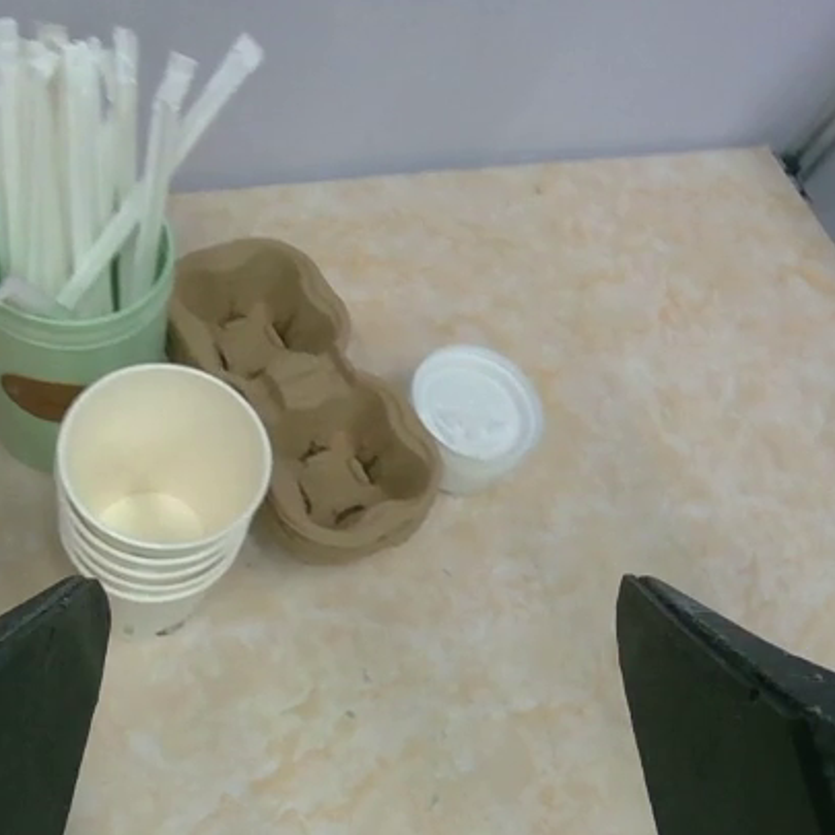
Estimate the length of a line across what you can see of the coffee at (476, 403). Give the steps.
Real size ≈ 9.4 cm
Opposite edges: (455, 345), (502, 475)
Apparent size = √((502 − 455)² + (475 − 345)²) = 138 px
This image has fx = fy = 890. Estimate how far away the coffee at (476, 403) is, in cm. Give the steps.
Distance = focal length × real size / apparent size = 890 × 9.4 / 138 = 60.6 cm
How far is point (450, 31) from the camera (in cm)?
64.2
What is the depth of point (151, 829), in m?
0.47
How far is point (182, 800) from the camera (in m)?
0.48
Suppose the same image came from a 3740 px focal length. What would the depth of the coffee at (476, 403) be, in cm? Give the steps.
Distance = focal length × real size / apparent size = 3740 × 9.4 / 138 = 254.8 cm
